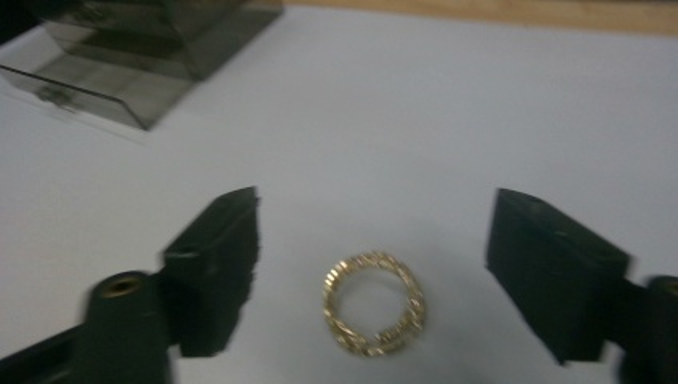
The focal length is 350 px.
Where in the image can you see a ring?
[373, 303]

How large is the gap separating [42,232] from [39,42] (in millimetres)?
275

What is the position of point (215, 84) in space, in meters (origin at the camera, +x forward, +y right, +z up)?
(0.309, -0.110, 0.096)

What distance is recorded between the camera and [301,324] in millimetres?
163

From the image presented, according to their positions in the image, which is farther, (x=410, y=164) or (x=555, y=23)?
(x=555, y=23)

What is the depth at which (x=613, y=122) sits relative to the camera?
0.21 meters

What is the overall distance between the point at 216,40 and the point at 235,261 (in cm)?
28.6

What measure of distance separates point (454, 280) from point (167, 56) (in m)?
0.30

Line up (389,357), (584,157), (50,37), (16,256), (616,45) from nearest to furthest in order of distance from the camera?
(389,357)
(584,157)
(16,256)
(616,45)
(50,37)

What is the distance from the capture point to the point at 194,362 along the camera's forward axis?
0.16 m

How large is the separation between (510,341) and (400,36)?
0.26 meters

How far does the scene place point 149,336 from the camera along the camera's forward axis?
0.05 metres

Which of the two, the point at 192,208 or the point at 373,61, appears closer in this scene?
the point at 192,208

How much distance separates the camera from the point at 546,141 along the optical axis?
0.21m

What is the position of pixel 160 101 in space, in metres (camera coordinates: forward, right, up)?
(0.286, -0.147, 0.074)

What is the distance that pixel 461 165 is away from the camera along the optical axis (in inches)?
8.16

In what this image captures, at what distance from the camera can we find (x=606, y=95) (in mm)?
224

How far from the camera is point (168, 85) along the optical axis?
319 millimetres
